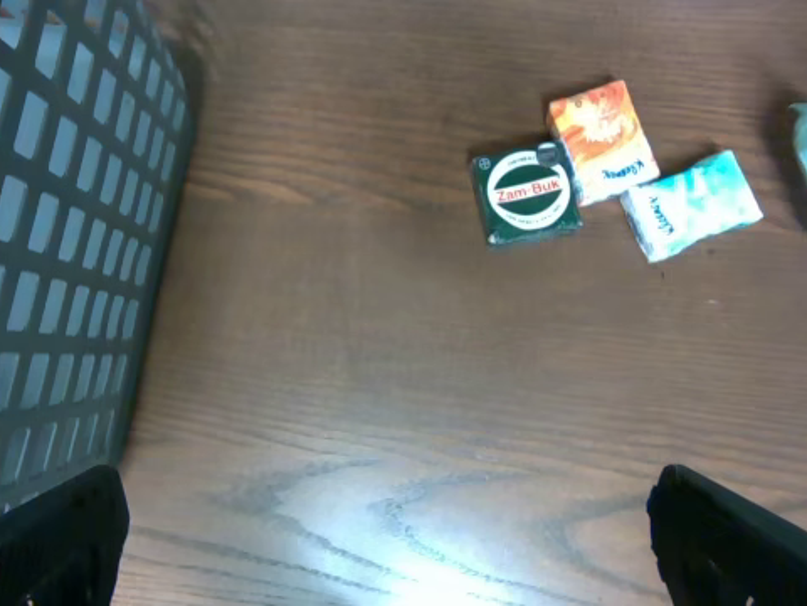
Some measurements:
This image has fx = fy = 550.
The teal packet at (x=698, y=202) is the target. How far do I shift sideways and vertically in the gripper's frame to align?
right 0.206 m, then down 0.024 m
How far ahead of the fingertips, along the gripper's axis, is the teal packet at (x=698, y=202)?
0.277 m
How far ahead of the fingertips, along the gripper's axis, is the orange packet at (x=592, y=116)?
0.320 m
